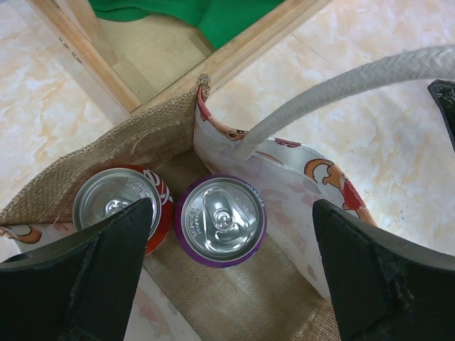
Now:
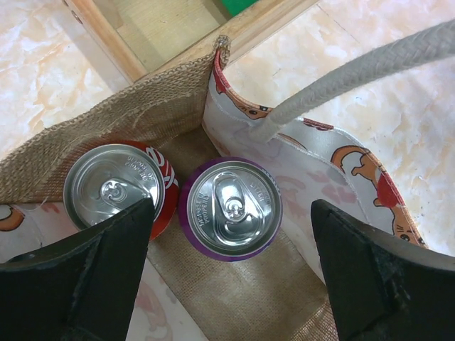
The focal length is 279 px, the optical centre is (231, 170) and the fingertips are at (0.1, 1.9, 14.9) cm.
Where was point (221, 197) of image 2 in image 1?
[211, 209]
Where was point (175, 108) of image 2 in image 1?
[168, 134]
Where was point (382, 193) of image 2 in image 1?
[348, 198]
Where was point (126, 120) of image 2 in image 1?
[125, 147]
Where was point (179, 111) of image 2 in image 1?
[171, 136]
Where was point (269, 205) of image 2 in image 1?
[253, 215]
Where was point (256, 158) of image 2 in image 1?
[242, 174]
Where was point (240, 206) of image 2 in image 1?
[228, 217]
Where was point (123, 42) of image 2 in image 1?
[118, 77]
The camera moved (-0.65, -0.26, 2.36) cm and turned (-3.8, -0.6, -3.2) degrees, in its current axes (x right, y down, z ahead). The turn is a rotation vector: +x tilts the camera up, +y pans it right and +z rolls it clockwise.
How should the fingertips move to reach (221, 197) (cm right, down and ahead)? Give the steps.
Same point in image 1: (211, 209)
Lens distortion: small
Without the rotation = (211, 209) rotated by (3.8, 0.6, 3.2) degrees = (212, 189)
Shift in x = 212 - 221 = -9 px, too small to triangulate
Depth ≈ 15.9 cm
Right of the camera = (x - centre x) * depth / focal length = (221 - 231) * 15.9 / 279 = -0.6 cm
Down from the camera = (y - centre y) * depth / focal length = (197 - 170) * 15.9 / 279 = 1.5 cm
From the fingertips = (right, down, depth) - fingertips = (-0.6, 1.5, 15.9) - (0.1, 1.9, 14.9) = (-0.7, -0.4, 1.0) cm
Between the fingers? maybe
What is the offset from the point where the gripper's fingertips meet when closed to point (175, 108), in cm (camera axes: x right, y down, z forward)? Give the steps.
Same point in image 1: (168, 134)
Lens distortion: small
Without the rotation = (168, 134) rotated by (3.8, 0.6, 3.2) degrees = (173, 112)
Shift in y = 112 - 108 = 4 px, too small to triangulate
Depth ≈ 16.7 cm
Right of the camera = (x - centre x) * depth / focal length = (175 - 231) * 16.7 / 279 = -3.4 cm
Down from the camera = (y - centre y) * depth / focal length = (108 - 170) * 16.7 / 279 = -3.7 cm
From the fingertips = (right, down, depth) - fingertips = (-3.4, -3.7, 16.7) - (0.1, 1.9, 14.9) = (-3.5, -5.6, 1.8) cm
Between the fingers? no
